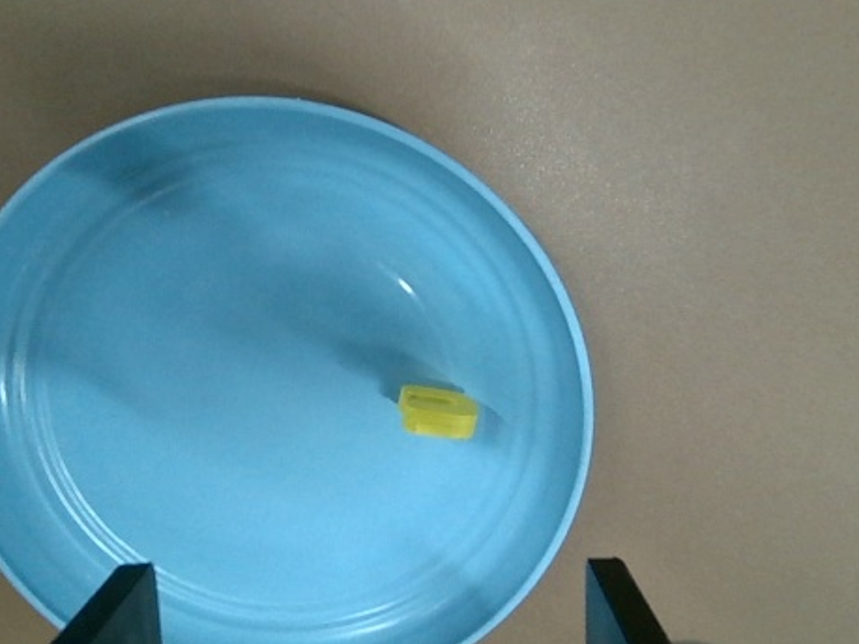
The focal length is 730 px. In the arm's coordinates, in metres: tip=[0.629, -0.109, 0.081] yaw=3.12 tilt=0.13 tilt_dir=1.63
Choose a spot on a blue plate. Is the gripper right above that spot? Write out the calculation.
Blue plate: pixel (195, 317)
Spot straight below the gripper: (383, 428)
Offset right in the picture ≈ -0.058 m
Offset up in the picture ≈ 0.039 m
Picture right, in the arm's axes = (cos(yaw), sin(yaw)) = (cos(3.12), sin(3.12)) = (-1.000, 0.022)
Picture up, in the arm's axes = (-sin(yaw), cos(yaw)) = (-0.022, -1.000)
Move = offset right × picture right + offset up × picture up = -0.058 × (-1.000, 0.022) + 0.039 × (-0.022, -1.000) = (0.057, -0.040) m
New position = tip + move = (0.629, -0.109) + (0.057, -0.040) = (0.686, -0.149) m
Distance to move = √(0.057² + (-0.040)²) = 0.070 m
Lined up (within 0.02 m)? 0.070 ≥ 0.02, so no
